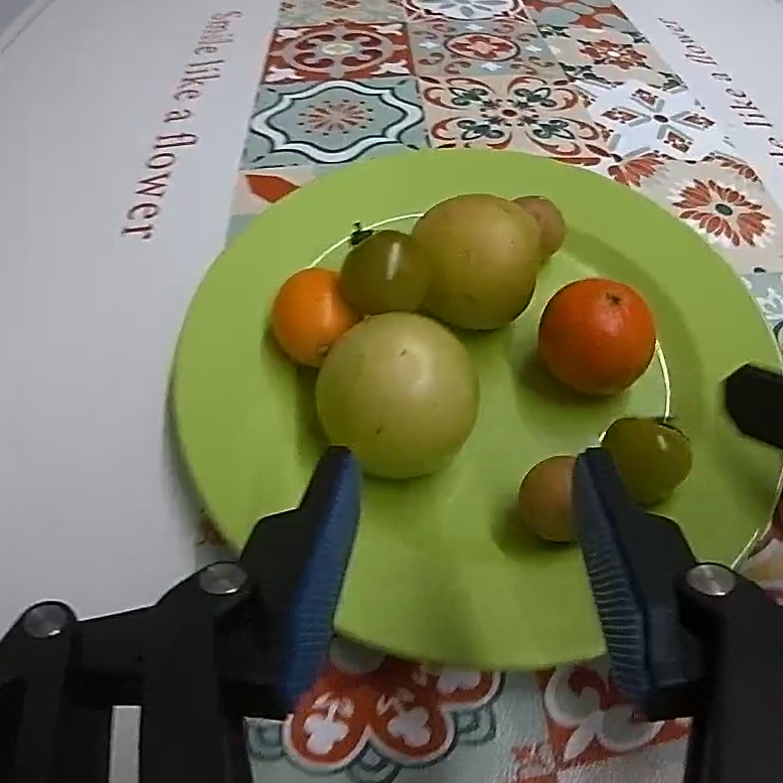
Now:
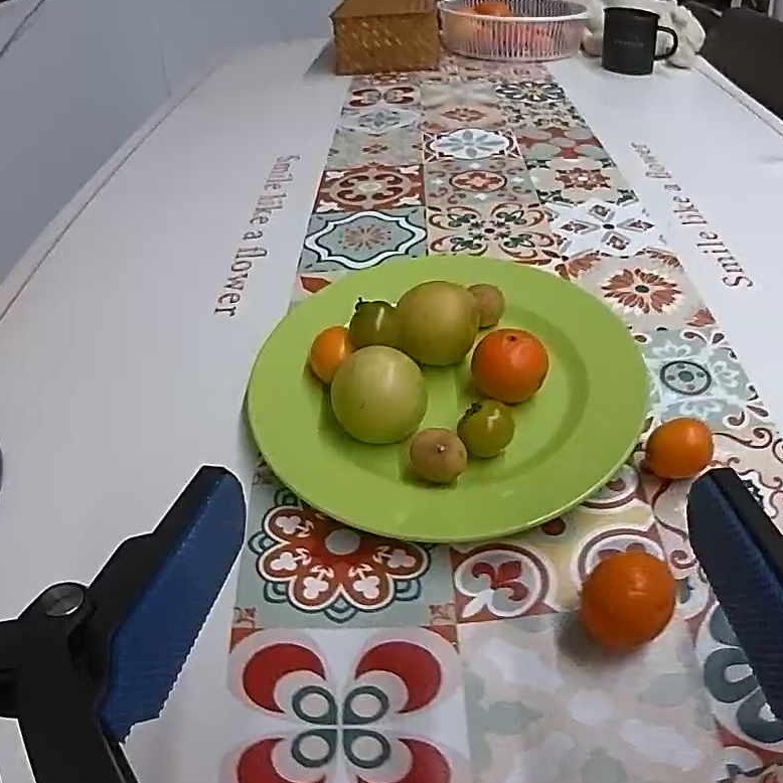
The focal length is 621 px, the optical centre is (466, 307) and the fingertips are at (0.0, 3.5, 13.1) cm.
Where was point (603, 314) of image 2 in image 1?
[703, 251]
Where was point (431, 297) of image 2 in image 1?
[472, 223]
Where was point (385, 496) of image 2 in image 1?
[428, 580]
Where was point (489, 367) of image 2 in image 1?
[575, 342]
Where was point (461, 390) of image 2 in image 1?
[517, 373]
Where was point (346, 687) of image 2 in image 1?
out of view
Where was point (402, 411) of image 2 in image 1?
[444, 427]
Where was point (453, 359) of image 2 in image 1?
[502, 320]
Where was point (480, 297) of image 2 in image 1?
[539, 220]
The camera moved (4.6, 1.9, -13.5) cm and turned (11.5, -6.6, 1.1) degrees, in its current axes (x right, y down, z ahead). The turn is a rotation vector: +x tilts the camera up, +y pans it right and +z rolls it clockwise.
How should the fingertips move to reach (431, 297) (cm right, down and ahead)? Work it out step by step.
Same point in image 1: (472, 223)
Lens distortion: small
With the camera's turn undone = (472, 223) rotated by (-11.5, 6.6, -1.1) degrees = (543, 347)
Disparity in x = 543 − 431 = 112 px
Pixels from centre = 543 − 466 = 77 px
Depth = (focal length × move right − pixels from centre × move ahead) / disparity = (621 × 4.6 − 77 × (-13.5)) / 112 = (2856.6 − (-1039.5)) / 112 = 3896.1 / 112 = 34.8 cm
Right of the camera = (x − centre x) × depth / focal length = (431 − 466) × 34.8 / 621 = -2.0 cm
Down from the camera = (y − centre y) × depth / focal length = (297 − 307) × 34.8 / 621 = -0.6 cm
Offset = (right, down, depth) − fingertips = (-2.0, -0.6, 34.8) − (0.0, 3.5, 13.1) = (-2.0, -4.1, 21.7) cm
Would closing now pinch that exact spot? no
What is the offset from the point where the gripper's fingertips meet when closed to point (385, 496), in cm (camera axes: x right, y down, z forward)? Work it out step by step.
Same point in image 1: (428, 580)
Lens distortion: large, but it has little effect on this depth
With the camera's turn undone = (428, 580) rotated by (-11.5, 6.6, -1.1) degrees = (507, 746)
Disparity in y = 746 − 496 = 250 px
Pixels from centre = 746 − 307 = 439 px
Depth = (focal length × move down − pixels from centre × move ahead) / disparity = (621 × 1.9 − 439 × (-13.5)) / 250 = (1179.9 − (-5926.5)) / 250 = 7106.4 / 250 = 28.4 cm
Right of the camera ≈ -3.8 cm
Down from the camera ≈ 9.0 cm
Offset = (right, down, depth) − fingertips = (-3.8, 9.0, 28.4) − (0.0, 3.5, 13.1) = (-3.8, 5.5, 15.3) cm
Would closing now pinch that exact spot? no
